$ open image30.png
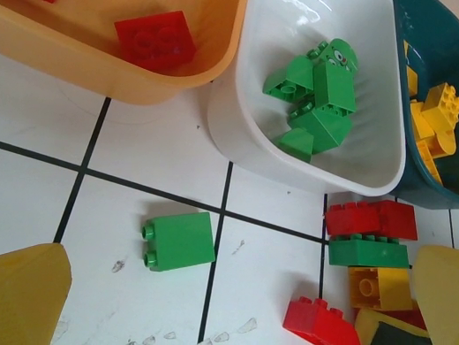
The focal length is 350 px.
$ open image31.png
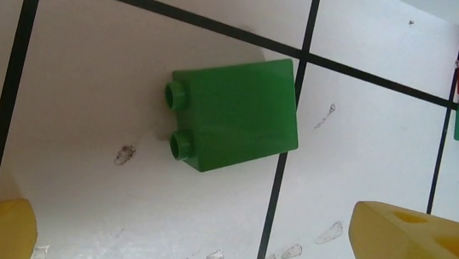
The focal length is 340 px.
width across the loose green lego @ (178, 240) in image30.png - 1.7 inches
